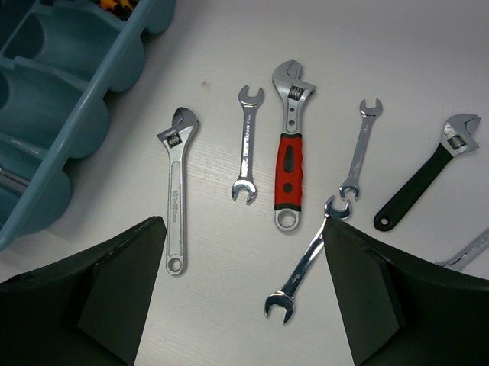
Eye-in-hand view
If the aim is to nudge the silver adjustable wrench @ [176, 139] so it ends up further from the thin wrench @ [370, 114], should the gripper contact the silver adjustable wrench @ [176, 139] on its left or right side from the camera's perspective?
right
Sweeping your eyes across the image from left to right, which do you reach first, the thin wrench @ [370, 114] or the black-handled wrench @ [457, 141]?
the thin wrench
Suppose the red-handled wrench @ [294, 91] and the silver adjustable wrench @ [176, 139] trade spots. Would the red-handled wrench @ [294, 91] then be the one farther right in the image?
no
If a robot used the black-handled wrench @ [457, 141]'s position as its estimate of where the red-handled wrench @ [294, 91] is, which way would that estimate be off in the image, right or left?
right
